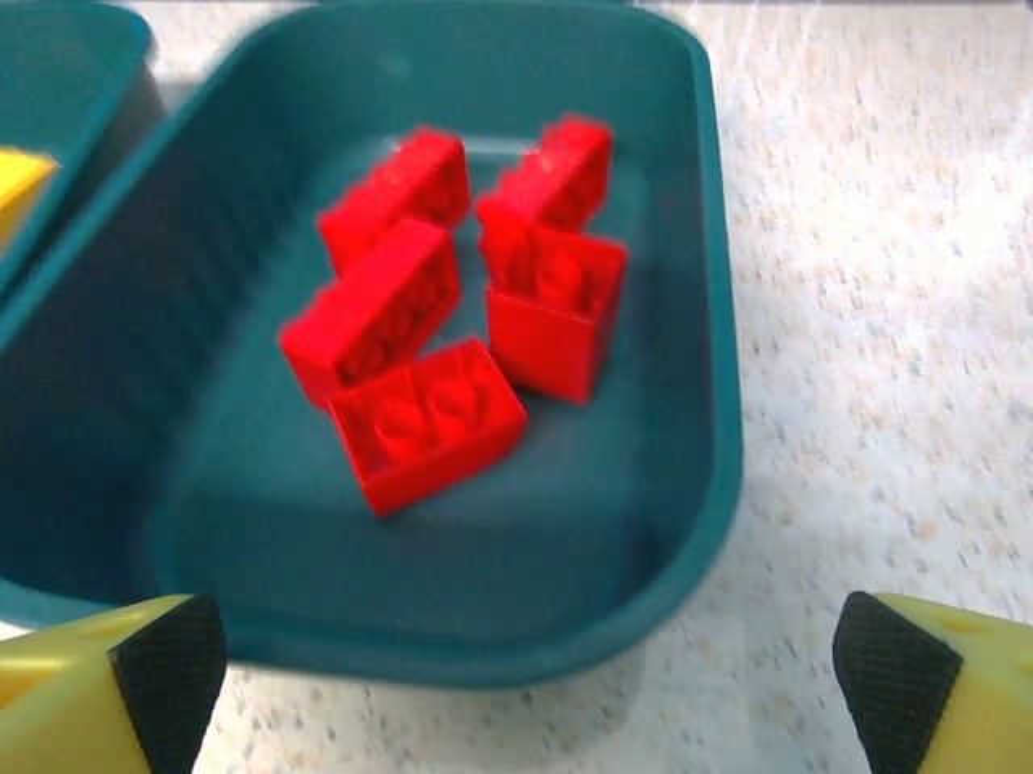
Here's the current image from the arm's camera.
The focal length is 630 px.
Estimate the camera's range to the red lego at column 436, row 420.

0.17 m

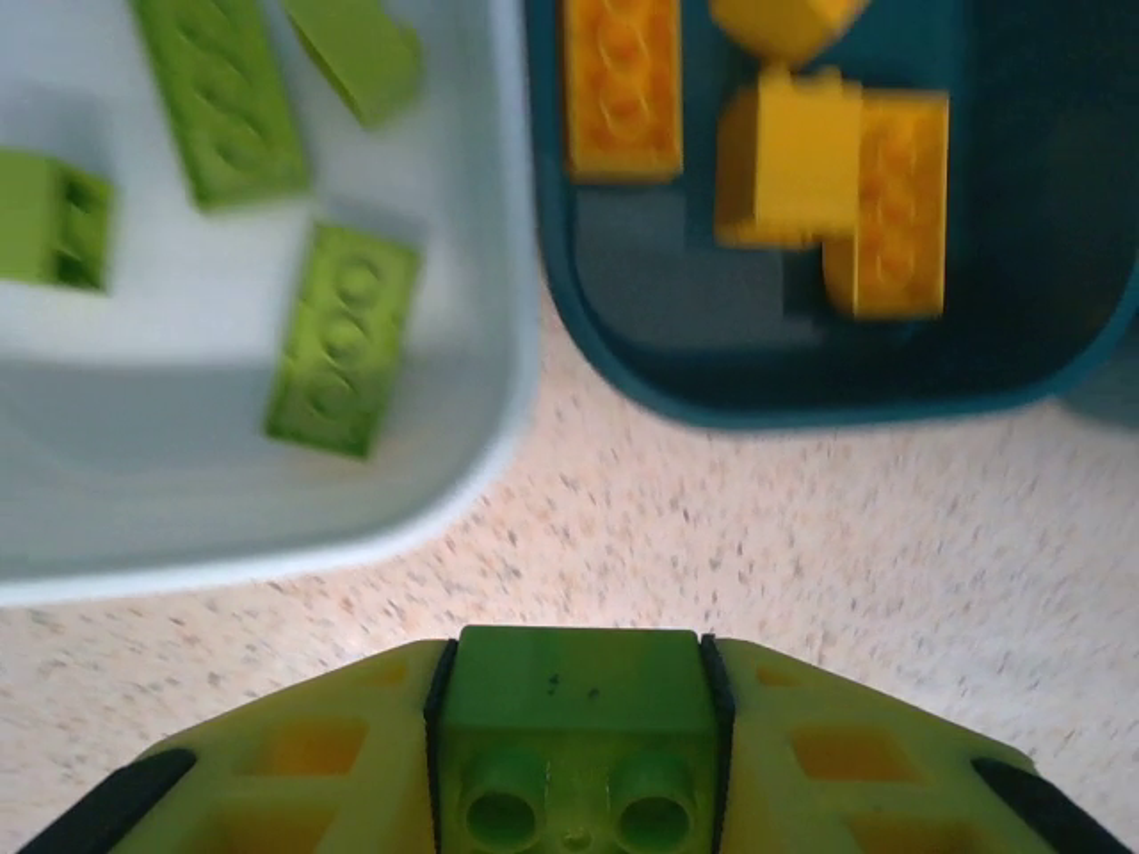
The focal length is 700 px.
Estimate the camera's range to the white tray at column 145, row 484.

0.21 m

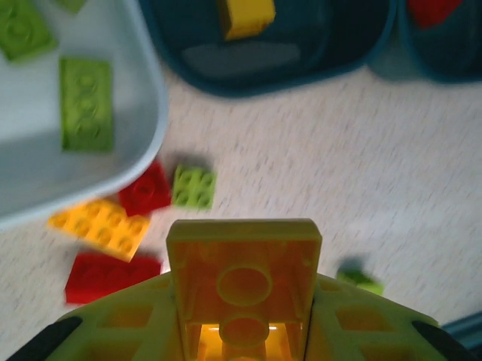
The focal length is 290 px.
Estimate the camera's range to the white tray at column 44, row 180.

0.21 m

